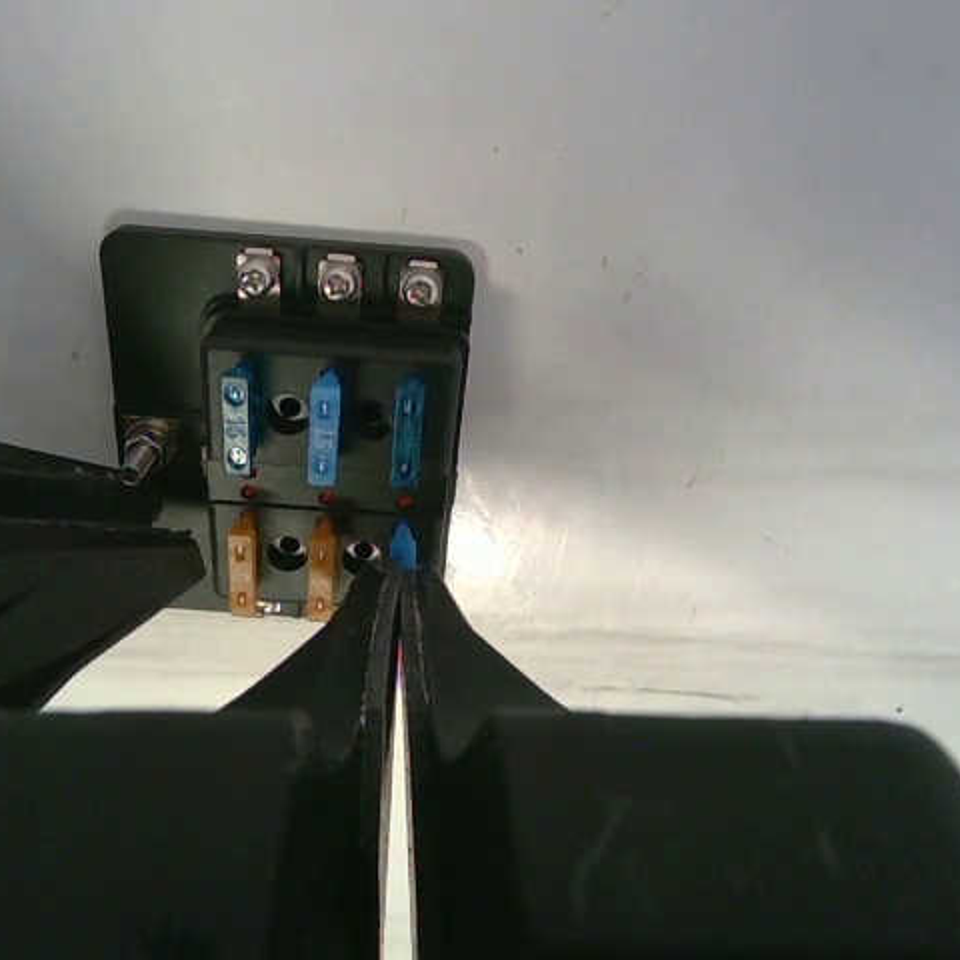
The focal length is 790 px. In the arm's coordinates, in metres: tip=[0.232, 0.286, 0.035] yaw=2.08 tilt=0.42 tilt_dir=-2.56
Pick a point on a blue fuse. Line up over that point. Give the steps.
Blue fuse: at (325, 395)
Spot straight below the gripper: (389, 534)
Offset right in the picture ≈ -0.011 m
Offset up in the picture ≈ 0.035 m
Picture right, in the arm's axes = (cos(yaw), sin(yaw)) = (cos(2.08), sin(2.08)) = (-0.487, 0.873)
Picture up, in the arm's axes = (-sin(yaw), cos(yaw)) = (-0.873, -0.487)
Move = offset right · picture right + offset up · picture up = -0.011 · (-0.487, 0.873) + 0.035 · (-0.873, -0.487) = (-0.025, -0.027) m
New position = tip + move = (0.232, 0.286) + (-0.025, -0.027) = (0.207, 0.259) m
Distance to move = √((-0.025)² + (-0.027)²) = 0.037 m
Lined up already (within 0.02 m)? 0.037 ≥ 0.02, so no
